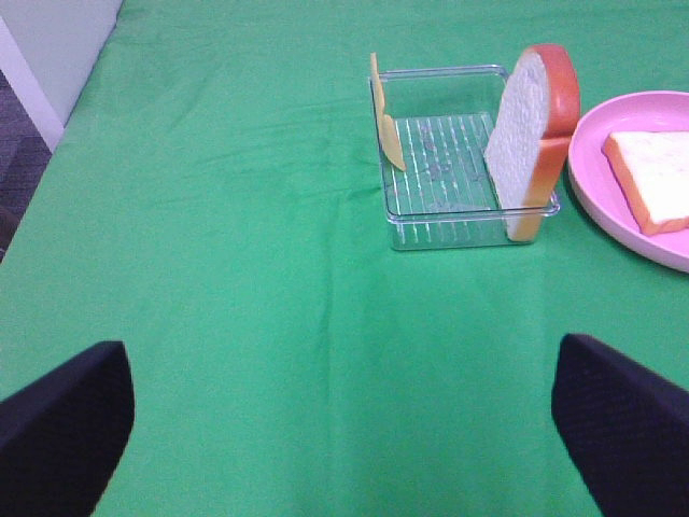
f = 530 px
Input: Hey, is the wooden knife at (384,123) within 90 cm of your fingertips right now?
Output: Yes
